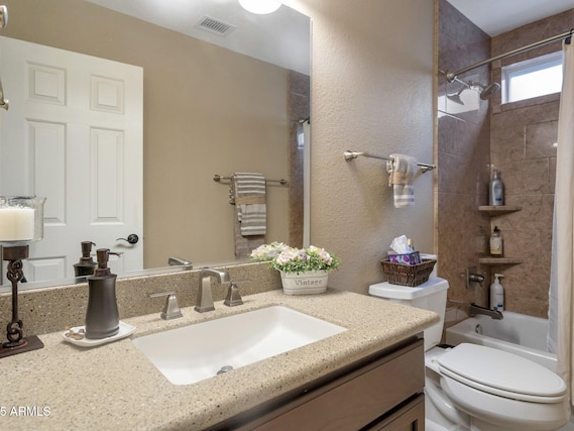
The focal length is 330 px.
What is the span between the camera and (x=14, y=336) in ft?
2.44

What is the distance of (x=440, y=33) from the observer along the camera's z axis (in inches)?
81.0

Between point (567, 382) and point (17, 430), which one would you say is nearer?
point (17, 430)

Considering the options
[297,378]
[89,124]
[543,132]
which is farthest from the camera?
[543,132]

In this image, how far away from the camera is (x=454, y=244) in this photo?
7.04 ft

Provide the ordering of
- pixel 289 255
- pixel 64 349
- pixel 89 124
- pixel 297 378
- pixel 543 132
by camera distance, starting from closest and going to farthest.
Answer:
pixel 297 378 → pixel 64 349 → pixel 89 124 → pixel 289 255 → pixel 543 132

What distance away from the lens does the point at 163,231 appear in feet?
3.52

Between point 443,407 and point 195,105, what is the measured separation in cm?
174

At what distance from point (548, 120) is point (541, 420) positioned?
6.52 feet

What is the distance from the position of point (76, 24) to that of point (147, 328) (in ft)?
2.77

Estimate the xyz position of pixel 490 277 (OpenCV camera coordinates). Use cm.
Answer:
(158, 48, 250)

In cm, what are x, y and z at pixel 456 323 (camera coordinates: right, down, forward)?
(112, 71, 213)

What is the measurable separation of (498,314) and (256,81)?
6.90 feet

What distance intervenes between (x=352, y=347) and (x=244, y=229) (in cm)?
65

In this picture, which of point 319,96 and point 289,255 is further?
point 319,96

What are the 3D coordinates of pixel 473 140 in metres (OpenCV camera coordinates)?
(1.36, -0.54, 2.34)

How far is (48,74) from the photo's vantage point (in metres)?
0.89

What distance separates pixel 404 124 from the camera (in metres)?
1.83

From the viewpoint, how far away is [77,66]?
93cm

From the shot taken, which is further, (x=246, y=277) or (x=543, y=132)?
(x=543, y=132)

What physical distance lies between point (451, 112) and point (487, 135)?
599 millimetres

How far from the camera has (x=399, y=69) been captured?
181 cm

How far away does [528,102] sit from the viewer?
2.33 meters
